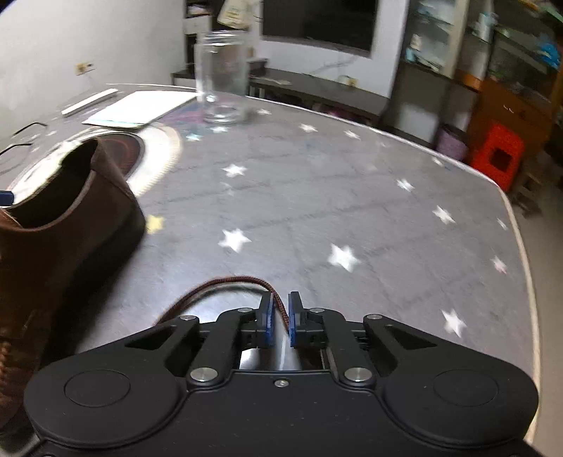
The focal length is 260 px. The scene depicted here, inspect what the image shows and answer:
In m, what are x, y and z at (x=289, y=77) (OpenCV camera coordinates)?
(0.057, -1.319, 1.947)

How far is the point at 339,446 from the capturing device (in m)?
0.03

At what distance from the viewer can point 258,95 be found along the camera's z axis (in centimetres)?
189.9

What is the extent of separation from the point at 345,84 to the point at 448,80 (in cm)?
93.2

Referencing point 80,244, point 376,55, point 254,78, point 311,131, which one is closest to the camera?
point 80,244

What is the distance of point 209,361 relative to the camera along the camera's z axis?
0.06m

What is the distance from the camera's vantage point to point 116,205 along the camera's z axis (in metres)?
0.16

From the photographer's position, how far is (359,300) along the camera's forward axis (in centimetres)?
17.3

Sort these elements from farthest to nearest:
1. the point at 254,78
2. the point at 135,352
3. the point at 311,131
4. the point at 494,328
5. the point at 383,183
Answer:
the point at 254,78 → the point at 311,131 → the point at 383,183 → the point at 494,328 → the point at 135,352

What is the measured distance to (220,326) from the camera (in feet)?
0.28

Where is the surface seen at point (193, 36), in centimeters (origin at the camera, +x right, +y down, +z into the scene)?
(-84.6, -186.1, 185.7)

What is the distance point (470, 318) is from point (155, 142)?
403 mm

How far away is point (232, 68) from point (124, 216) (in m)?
0.26

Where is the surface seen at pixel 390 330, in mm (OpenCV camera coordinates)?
(36, 32, 79)

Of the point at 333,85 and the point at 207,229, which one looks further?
the point at 333,85

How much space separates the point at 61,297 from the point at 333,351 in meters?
0.16

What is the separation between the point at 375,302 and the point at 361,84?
2.19 metres

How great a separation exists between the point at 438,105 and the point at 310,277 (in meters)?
2.02

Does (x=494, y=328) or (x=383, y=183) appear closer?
(x=494, y=328)

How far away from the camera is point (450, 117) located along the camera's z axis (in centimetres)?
156.9

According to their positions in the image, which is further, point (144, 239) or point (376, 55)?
point (376, 55)

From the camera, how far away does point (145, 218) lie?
211 millimetres

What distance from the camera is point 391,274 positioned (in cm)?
19.0
